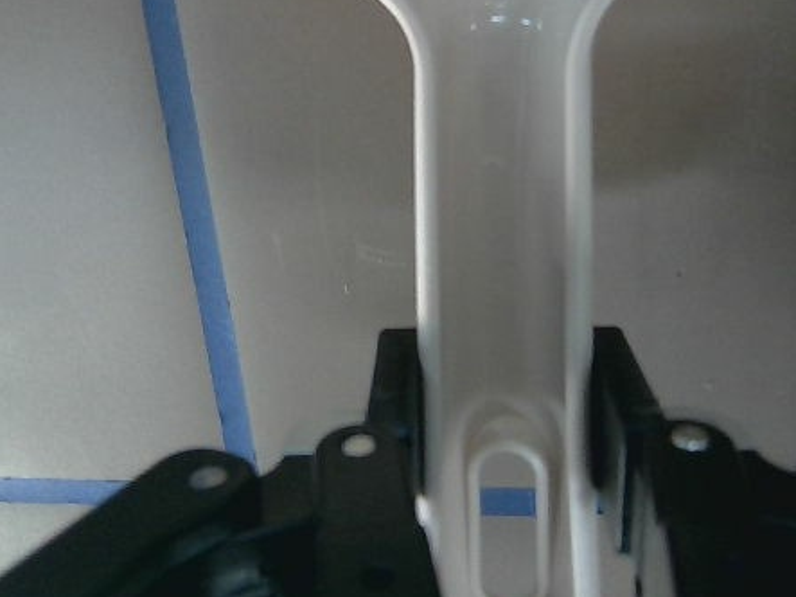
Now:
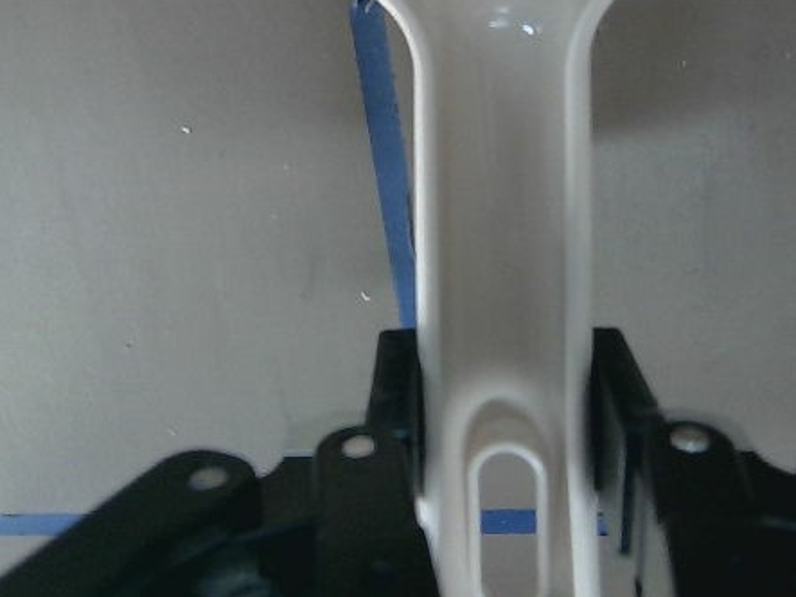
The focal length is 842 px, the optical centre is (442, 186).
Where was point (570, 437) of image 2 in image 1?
moved
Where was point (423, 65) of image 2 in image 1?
moved
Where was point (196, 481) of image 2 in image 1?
on the gripper
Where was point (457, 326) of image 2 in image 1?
moved
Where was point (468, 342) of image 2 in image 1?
moved
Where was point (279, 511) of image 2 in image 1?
on the gripper
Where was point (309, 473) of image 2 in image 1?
on the gripper
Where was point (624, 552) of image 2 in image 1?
on the gripper
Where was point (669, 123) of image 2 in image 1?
out of view
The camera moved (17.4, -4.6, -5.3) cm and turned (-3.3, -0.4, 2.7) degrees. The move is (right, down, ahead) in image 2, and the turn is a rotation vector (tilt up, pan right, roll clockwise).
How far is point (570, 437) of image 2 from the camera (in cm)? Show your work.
Same point in image 1: it moved, so can't triangulate
Estimated depth: about 15.2 cm
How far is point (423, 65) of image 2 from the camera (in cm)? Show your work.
Same point in image 1: it moved, so can't triangulate
Estimated depth: about 15.8 cm
